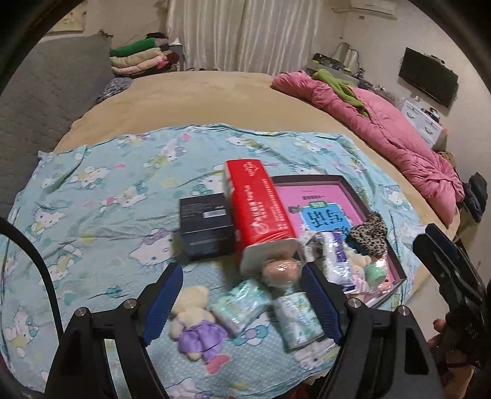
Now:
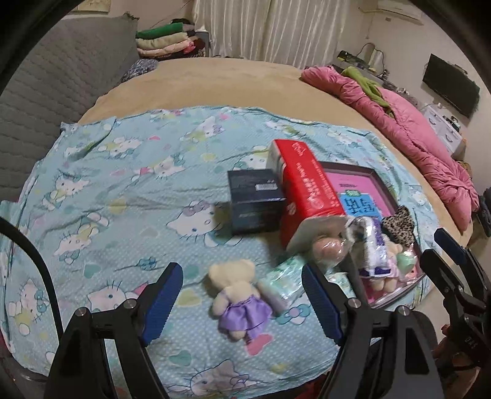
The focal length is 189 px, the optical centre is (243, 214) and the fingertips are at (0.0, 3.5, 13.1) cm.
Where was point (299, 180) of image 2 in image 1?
[245, 204]
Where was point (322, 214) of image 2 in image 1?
[267, 240]
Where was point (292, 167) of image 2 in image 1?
[240, 191]
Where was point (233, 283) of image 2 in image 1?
[187, 309]
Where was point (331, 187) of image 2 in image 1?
[282, 207]
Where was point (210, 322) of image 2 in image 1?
[170, 343]
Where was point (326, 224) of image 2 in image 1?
[273, 248]
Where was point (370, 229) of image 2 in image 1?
[330, 246]
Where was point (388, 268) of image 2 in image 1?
[351, 284]
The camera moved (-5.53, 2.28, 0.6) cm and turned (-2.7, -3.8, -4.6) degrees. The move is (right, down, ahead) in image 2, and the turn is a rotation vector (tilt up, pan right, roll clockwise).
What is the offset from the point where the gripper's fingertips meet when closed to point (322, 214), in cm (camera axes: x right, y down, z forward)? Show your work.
Match in image 1: (267, 240)
Lens distortion: too large to triangulate
Estimated depth ~ 21.5 cm
Right of the camera ~ 9.6 cm
Down from the camera ~ 0.0 cm
From the fingertips = (right, down, depth) - fingertips = (9.6, 0.0, 21.5) - (0.0, 3.5, 13.1) = (9.6, -3.5, 8.4) cm
Is that point where the fingertips would close? no
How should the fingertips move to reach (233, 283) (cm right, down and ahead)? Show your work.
Match in image 1: (187, 309)
Lens distortion: too large to triangulate
Estimated depth ~ 21.4 cm
Right of the camera ~ -1.2 cm
Down from the camera ~ 8.2 cm
From the fingertips = (right, down, depth) - fingertips = (-1.2, 8.2, 21.4) - (0.0, 3.5, 13.1) = (-1.2, 4.7, 8.3) cm
Is that point where the fingertips would close? no
